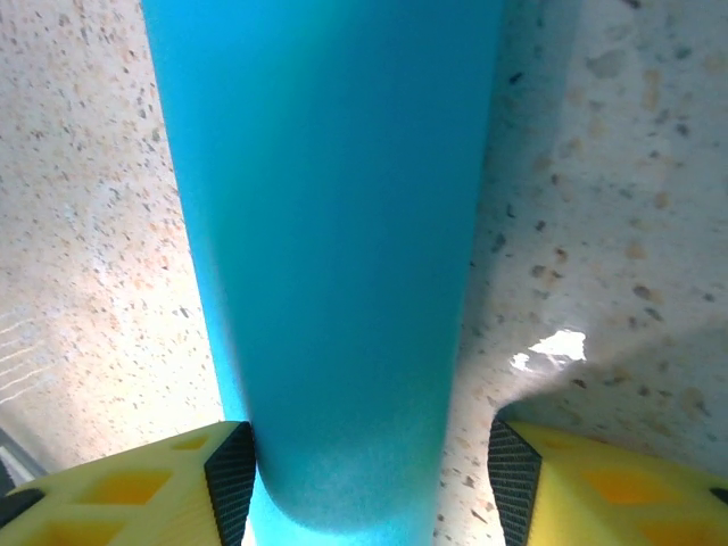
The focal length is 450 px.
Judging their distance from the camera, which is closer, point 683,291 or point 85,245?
point 683,291

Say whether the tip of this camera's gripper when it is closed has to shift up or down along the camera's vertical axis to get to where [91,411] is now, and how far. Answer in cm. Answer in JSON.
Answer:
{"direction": "down", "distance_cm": 4.6}

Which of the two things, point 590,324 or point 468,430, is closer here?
point 590,324

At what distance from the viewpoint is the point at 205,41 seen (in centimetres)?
5.7

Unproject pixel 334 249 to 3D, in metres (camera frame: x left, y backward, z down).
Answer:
(0.004, -0.065, -0.004)

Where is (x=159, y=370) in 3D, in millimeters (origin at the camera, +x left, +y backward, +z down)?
(85, -182, 38)

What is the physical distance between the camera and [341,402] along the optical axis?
0.256 feet

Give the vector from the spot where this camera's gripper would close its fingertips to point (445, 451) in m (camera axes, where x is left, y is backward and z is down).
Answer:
(-0.017, -0.011, 0.006)

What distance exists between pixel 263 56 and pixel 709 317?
7.0 cm

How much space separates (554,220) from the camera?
7.0cm

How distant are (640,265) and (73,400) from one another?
32.3 centimetres

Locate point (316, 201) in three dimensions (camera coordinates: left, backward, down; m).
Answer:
(0.007, -0.062, -0.010)

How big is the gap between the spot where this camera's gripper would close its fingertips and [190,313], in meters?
0.09

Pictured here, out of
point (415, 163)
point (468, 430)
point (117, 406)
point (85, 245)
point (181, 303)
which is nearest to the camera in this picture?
point (415, 163)

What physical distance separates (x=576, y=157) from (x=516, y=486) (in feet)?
0.18

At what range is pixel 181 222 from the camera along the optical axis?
0.432ft

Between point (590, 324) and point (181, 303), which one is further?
point (181, 303)

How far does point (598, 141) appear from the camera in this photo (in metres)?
0.06

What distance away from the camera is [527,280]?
77 millimetres

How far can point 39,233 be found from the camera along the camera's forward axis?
20.5cm

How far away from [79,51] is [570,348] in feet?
0.50

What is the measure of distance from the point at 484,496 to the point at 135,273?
0.14 metres

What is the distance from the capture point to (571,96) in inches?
2.46

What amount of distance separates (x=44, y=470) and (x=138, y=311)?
416mm

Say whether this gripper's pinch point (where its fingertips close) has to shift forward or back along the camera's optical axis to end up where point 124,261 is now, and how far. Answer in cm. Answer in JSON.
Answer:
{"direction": "forward", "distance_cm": 7.1}

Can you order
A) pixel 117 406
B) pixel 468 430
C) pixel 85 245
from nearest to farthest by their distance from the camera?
pixel 468 430, pixel 85 245, pixel 117 406

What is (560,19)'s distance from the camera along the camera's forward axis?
60 mm
